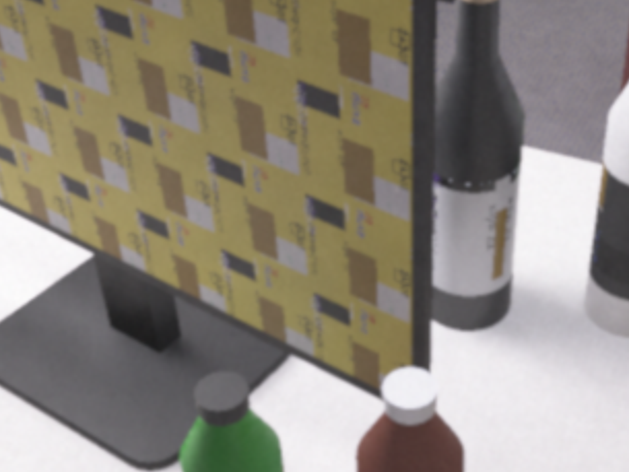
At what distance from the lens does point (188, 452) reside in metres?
0.646

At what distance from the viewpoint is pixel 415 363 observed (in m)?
0.667

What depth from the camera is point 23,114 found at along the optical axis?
2.616 feet

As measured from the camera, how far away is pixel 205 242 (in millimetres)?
740

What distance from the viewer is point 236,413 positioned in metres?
0.620

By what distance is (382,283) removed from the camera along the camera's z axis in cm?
64.5

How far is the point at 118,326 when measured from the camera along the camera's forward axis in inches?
35.64

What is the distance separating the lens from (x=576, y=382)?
33.35 inches
